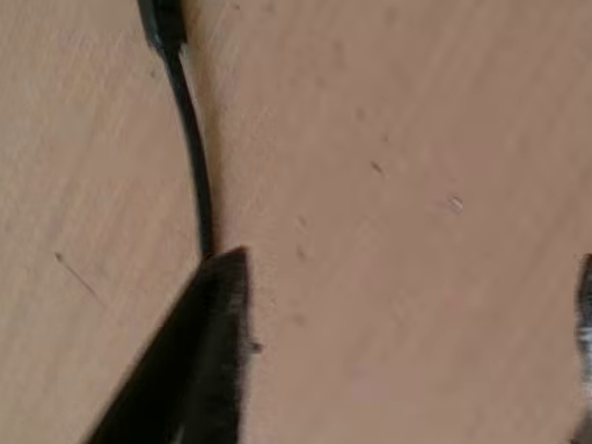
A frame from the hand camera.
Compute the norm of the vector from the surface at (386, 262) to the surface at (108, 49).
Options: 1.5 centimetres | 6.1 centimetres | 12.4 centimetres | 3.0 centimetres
12.4 centimetres
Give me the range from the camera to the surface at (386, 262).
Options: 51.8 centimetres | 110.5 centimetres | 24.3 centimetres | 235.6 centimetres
24.3 centimetres
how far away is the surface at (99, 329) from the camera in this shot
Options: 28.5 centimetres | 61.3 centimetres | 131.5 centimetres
28.5 centimetres
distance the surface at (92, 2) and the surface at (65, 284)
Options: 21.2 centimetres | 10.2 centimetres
10.2 centimetres
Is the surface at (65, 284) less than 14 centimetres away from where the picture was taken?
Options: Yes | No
No
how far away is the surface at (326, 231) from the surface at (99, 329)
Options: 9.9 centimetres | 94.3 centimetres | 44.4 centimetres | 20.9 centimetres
9.9 centimetres
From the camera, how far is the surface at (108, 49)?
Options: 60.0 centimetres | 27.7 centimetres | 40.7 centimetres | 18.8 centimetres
27.7 centimetres
